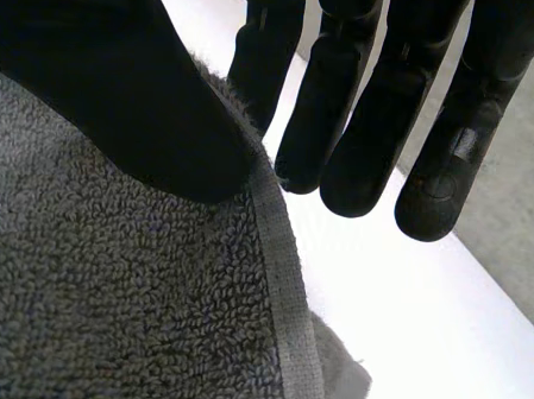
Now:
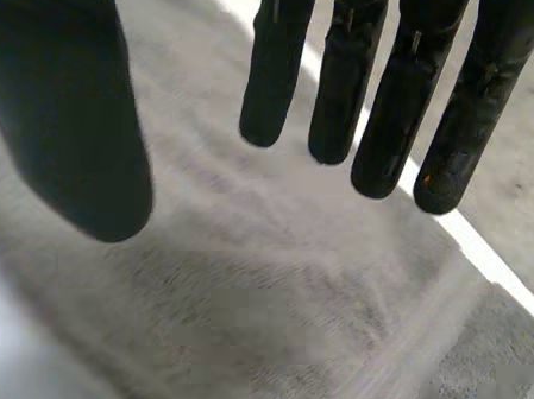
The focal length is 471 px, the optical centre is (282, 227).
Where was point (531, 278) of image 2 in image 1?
[491, 260]
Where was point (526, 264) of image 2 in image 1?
[486, 245]
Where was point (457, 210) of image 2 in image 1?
hidden
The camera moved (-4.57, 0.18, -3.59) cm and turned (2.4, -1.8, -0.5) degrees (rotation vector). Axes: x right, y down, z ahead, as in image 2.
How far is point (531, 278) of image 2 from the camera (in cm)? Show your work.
Same point in image 1: (491, 260)
Lens distortion: small
Without the rotation = (491, 260) rotated by (-2.4, 1.8, 0.5) degrees = (509, 282)
Disparity in x = 509 − 531 = -22 px
Pixels from centre = 509 − 282 = 227 px
Depth = (focal length × move right − pixels from centre × move ahead) ÷ disparity = (471 × (-4.57) − 227 × (-3.59)) ÷ (-22) = (-2152.47 − (-814.93)) ÷ (-22) = -1337.54 ÷ (-22) = 60.8 cm
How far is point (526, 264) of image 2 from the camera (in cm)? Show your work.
Same point in image 1: (486, 245)
Lens distortion: small
Without the rotation = (486, 245) rotated by (-2.4, 1.8, 0.5) degrees = (504, 267)
Disparity in x = 504 − 526 = -22 px
Pixels from centre = 504 − 282 = 222 px
Depth = (focal length × move right − pixels from centre × move ahead) ÷ disparity = (471 × (-4.57) − 222 × (-3.59)) ÷ (-22) = (-2152.47 − (-796.98)) ÷ (-22) = -1355.49 ÷ (-22) = 61.6 cm
